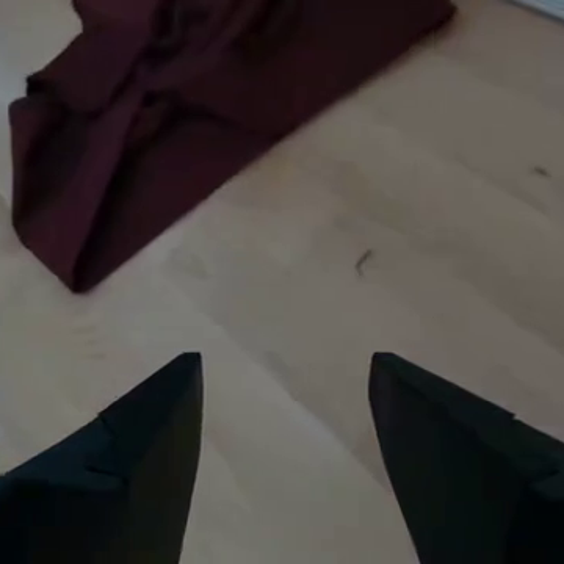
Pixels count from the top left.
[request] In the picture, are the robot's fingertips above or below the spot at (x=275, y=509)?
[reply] above
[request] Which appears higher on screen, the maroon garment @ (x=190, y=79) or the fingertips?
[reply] the maroon garment @ (x=190, y=79)
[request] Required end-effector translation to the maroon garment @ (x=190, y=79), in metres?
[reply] 0.04 left, 0.06 up, 0.20 forward
